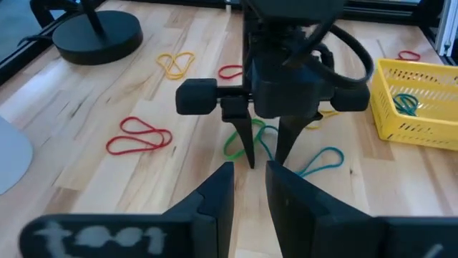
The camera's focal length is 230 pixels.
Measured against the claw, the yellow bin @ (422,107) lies right.
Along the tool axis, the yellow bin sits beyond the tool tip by 235 mm.
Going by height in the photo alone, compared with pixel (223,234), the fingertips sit higher.
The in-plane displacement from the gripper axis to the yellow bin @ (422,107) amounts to 272 mm to the right and 27 mm down.
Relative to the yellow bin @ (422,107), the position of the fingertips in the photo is lower.
